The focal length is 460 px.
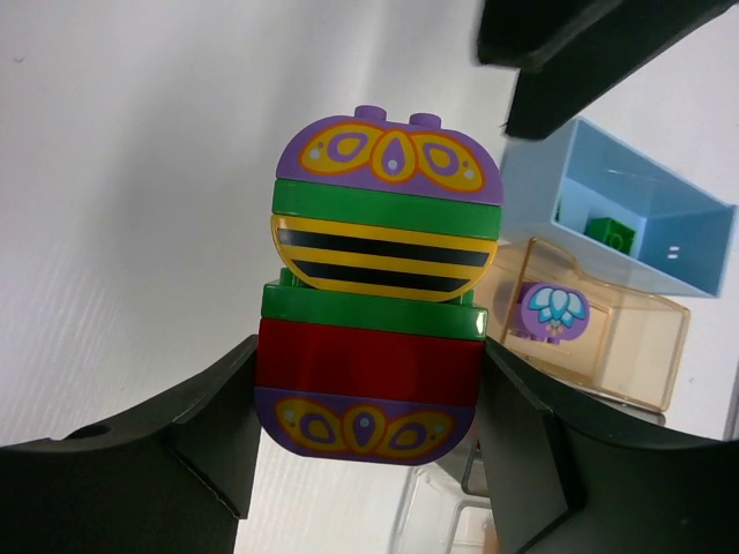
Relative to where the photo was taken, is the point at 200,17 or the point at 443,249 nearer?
the point at 443,249

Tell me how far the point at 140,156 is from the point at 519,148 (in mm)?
256

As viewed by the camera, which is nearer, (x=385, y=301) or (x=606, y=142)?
(x=385, y=301)

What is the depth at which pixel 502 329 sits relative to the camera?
0.276 m

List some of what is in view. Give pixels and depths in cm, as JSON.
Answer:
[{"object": "blue bin", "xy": [647, 191], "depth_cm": 35.5}]

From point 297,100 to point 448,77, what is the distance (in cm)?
11.7

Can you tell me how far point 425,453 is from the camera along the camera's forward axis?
0.415ft

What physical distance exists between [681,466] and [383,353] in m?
0.081

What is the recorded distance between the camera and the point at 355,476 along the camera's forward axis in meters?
0.311

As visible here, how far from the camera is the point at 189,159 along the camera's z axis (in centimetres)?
27.0

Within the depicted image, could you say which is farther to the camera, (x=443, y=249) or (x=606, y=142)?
(x=606, y=142)

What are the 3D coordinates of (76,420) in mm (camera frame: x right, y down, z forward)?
(-168, 77, 250)

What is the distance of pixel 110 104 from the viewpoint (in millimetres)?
254

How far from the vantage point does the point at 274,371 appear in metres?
0.124

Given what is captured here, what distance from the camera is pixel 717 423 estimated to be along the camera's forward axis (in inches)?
17.68

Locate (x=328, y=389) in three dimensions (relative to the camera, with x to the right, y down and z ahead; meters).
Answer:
(-0.014, 0.029, 0.125)

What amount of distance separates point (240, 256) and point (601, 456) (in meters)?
0.248

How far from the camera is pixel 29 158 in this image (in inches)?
9.49
